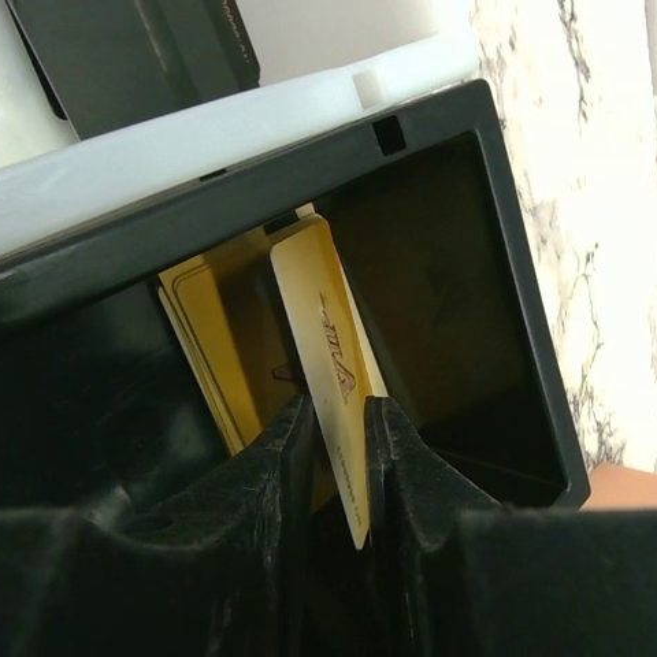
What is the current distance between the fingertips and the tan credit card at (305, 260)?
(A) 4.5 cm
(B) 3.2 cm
A
